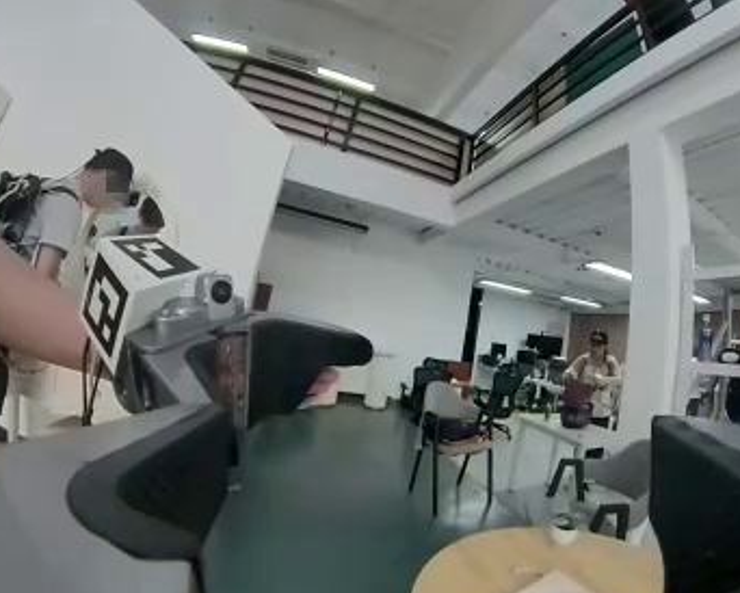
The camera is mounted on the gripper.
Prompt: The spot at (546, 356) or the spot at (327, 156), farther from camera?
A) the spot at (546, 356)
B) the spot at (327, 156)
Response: A) the spot at (546, 356)

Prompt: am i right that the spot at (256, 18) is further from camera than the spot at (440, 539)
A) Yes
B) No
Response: A) Yes

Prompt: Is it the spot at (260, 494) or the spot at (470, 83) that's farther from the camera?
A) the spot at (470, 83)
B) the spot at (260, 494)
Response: A) the spot at (470, 83)

